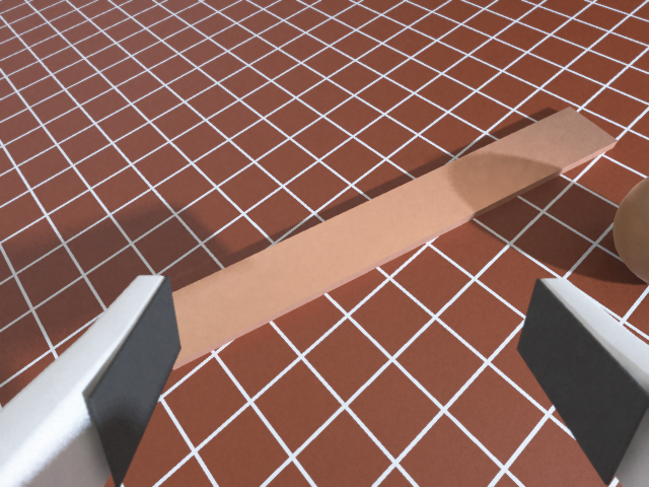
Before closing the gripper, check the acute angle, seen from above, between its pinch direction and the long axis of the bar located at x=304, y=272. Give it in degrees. 27
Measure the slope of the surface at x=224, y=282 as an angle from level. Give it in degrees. 0
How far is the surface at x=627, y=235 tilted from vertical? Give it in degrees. 0
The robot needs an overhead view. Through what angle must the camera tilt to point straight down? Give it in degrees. 34
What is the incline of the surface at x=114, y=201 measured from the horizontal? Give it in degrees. 0
